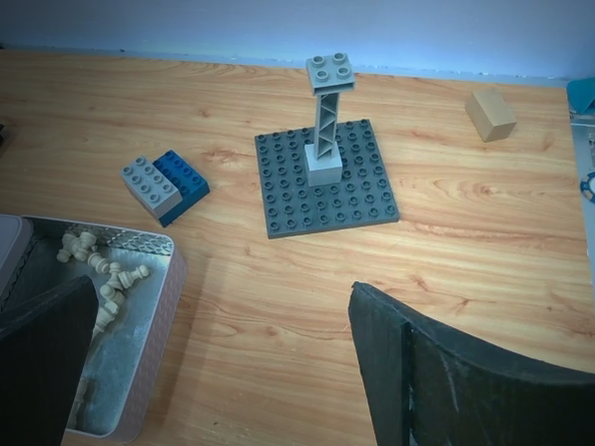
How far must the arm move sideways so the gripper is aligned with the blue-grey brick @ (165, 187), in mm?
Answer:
left by 66
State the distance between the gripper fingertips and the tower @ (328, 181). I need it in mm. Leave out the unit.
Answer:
303
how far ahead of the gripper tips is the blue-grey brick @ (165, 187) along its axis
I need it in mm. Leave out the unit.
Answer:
224
